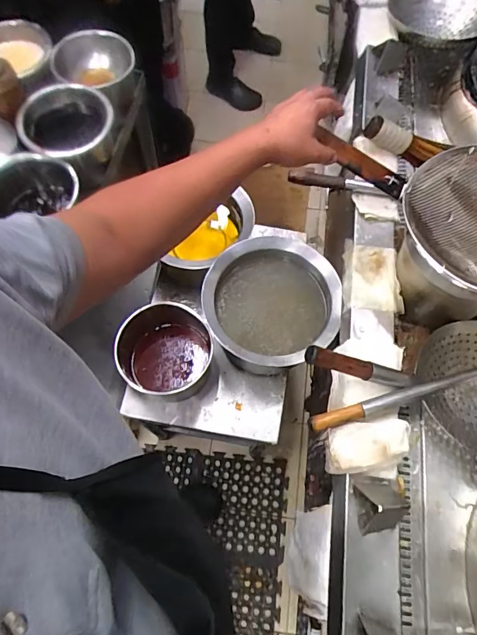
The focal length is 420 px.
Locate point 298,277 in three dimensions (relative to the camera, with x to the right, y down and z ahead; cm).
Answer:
(13.0, -8.7, 91.3)

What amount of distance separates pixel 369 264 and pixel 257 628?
3.677 feet

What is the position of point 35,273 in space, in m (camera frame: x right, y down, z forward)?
(-0.148, -0.032, 0.306)

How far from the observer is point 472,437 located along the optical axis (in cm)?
71.1

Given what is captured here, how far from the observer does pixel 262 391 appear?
0.969 metres

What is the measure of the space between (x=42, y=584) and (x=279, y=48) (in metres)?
2.656

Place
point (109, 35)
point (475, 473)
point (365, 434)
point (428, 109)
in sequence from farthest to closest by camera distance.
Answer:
point (428, 109), point (109, 35), point (475, 473), point (365, 434)

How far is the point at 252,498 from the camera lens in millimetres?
1370

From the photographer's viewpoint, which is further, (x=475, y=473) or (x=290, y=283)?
(x=290, y=283)

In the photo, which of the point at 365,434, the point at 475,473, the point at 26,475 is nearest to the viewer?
the point at 26,475

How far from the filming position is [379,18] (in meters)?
1.040

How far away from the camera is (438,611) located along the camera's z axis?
2.115ft

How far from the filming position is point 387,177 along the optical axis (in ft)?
2.084

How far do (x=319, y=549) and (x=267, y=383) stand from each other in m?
0.387

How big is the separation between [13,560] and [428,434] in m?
0.687

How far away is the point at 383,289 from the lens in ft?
2.459

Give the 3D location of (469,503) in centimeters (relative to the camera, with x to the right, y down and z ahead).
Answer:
(37.7, 30.5, 68.5)

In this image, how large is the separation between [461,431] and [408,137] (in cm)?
58.3

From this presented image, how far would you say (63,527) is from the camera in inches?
9.57

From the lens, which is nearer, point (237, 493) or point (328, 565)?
point (328, 565)

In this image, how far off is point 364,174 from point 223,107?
1645 mm

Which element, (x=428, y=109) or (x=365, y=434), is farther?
(x=428, y=109)

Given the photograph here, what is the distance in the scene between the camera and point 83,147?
73.4 centimetres
